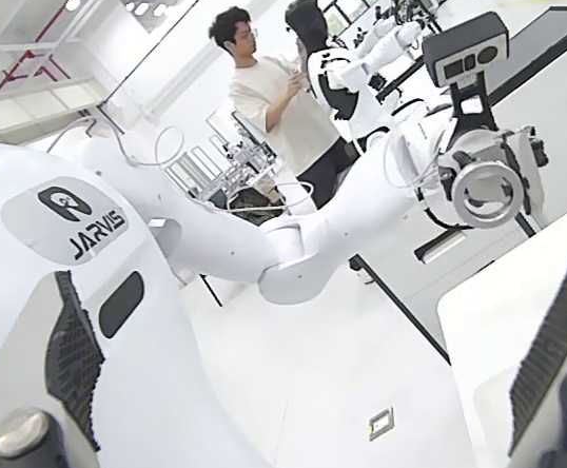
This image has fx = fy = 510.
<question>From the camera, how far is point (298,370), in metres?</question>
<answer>2.921 m</answer>
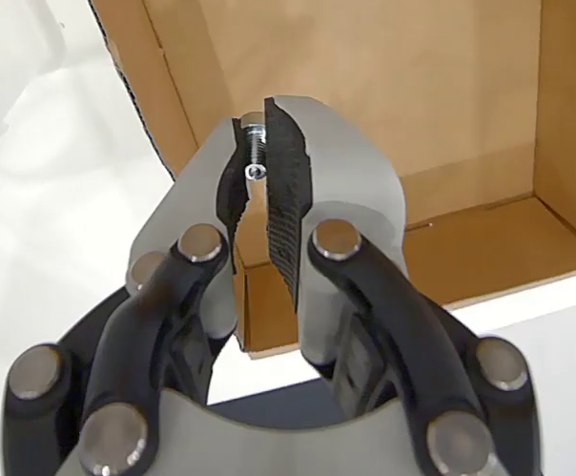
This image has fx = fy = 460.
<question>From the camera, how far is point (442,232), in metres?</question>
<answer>0.306 m</answer>
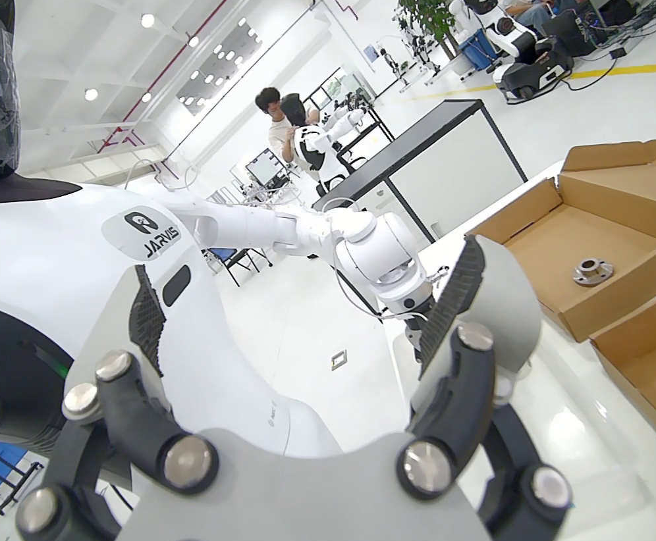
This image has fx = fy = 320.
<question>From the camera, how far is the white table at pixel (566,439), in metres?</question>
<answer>0.382 m</answer>
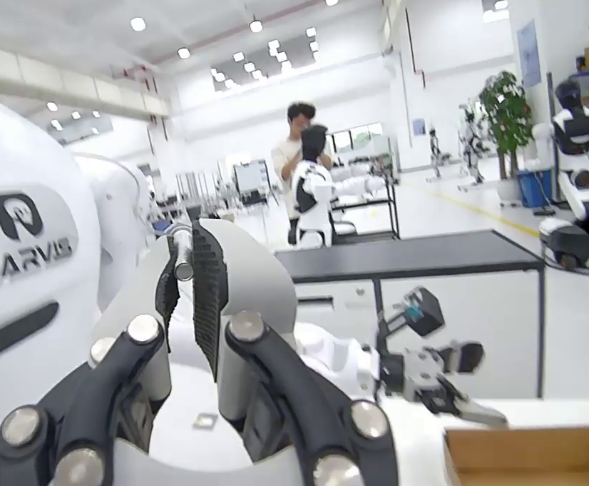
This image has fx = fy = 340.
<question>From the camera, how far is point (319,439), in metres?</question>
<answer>0.065 m</answer>
